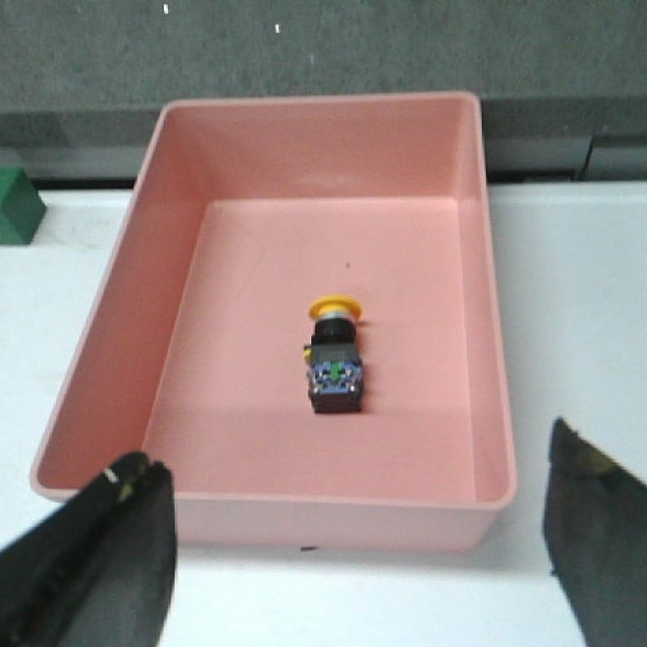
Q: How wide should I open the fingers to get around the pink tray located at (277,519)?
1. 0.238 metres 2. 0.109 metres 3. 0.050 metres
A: 1.
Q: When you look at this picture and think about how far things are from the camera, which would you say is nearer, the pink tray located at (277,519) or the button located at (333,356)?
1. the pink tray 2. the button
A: 1.
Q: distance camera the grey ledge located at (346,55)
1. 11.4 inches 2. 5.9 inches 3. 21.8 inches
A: 3.
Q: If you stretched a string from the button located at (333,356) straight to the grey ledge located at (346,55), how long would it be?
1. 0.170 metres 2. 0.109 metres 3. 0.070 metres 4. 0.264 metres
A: 4.
